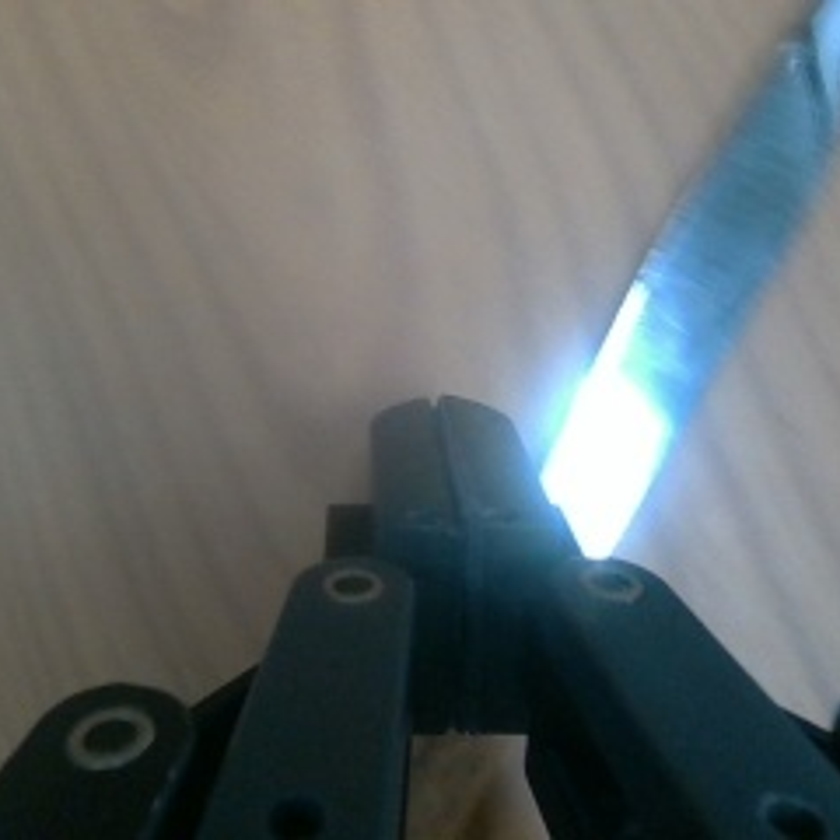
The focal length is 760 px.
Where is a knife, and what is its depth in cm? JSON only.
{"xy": [705, 274], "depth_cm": 11.2}
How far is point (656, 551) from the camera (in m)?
0.109
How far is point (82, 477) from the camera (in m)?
0.115
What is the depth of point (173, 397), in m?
0.116
